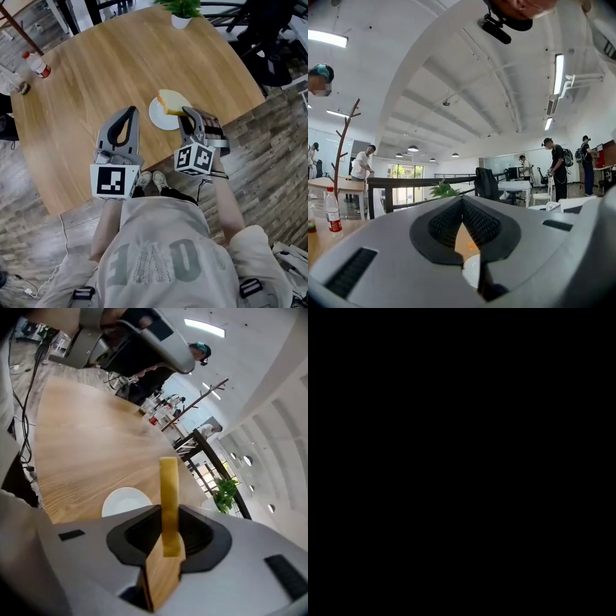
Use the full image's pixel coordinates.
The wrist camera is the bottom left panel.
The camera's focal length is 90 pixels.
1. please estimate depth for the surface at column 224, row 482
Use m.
0.435 m from the camera.
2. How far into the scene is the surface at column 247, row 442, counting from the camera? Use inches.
The depth is 134.4 in.
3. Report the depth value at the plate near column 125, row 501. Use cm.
It's 23.5 cm away.
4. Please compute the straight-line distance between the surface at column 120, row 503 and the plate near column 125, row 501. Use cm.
The distance is about 1.6 cm.
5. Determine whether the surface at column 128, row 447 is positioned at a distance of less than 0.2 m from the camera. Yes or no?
No
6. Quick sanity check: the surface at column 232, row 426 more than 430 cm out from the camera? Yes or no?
No
